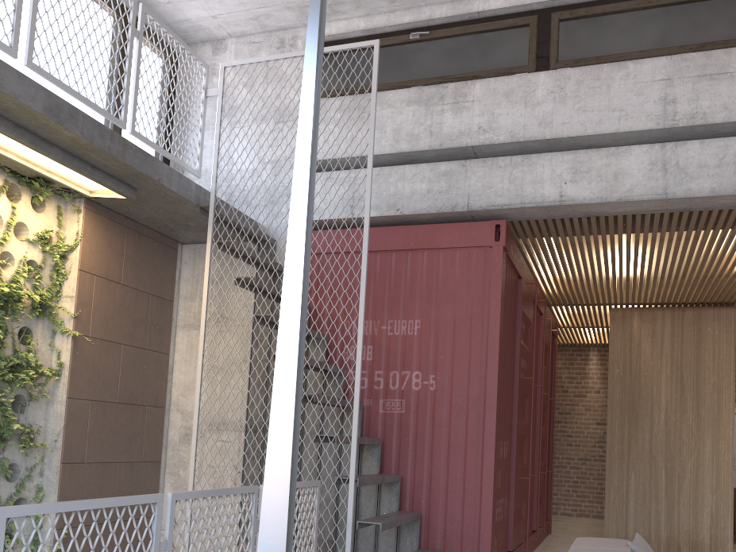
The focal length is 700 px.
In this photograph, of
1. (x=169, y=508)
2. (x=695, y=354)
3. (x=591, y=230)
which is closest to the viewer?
(x=169, y=508)

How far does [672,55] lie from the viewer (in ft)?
18.6

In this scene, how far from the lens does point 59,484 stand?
5169 millimetres

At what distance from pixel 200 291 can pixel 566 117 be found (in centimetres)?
359

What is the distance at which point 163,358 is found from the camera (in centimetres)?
645

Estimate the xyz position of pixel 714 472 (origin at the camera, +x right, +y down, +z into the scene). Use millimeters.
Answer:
(4234, 2383, 8182)

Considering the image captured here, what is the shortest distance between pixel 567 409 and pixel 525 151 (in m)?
7.87

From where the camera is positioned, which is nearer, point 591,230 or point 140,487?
point 140,487

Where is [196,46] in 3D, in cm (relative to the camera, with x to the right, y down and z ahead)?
(-169, -223, 735)

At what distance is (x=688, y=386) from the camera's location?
854 cm

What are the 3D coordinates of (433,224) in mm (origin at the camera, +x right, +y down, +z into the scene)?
(569, -434, 6126)

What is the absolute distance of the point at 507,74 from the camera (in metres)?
6.19

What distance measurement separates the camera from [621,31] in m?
5.97

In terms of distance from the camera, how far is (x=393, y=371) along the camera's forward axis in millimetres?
5956

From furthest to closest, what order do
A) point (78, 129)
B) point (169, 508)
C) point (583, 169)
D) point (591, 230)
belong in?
point (591, 230), point (583, 169), point (78, 129), point (169, 508)

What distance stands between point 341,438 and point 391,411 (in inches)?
40.3

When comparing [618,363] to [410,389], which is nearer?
[410,389]

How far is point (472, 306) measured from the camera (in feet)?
19.2

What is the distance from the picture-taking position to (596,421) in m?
12.5

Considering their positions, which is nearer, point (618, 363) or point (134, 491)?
point (134, 491)

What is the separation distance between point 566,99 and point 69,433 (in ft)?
15.5

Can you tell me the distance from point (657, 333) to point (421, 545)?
4875 millimetres

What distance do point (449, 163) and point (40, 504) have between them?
14.6 feet
